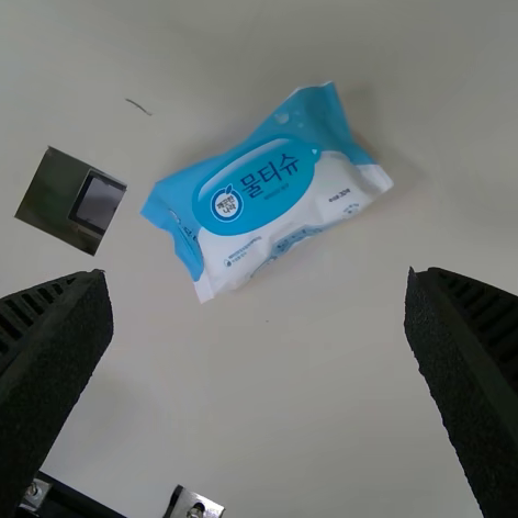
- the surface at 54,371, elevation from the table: 23.1 centimeters.
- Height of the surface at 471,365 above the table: 23.3 centimeters.
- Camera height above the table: 31.2 centimeters.
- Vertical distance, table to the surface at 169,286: 0.0 centimeters.
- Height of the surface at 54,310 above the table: 22.3 centimeters.
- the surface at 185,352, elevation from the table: 0.0 centimeters.
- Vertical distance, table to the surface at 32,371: 23.9 centimeters.
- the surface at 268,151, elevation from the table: 5.7 centimeters.
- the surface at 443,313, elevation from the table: 21.7 centimeters.
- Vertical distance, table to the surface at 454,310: 21.7 centimeters.
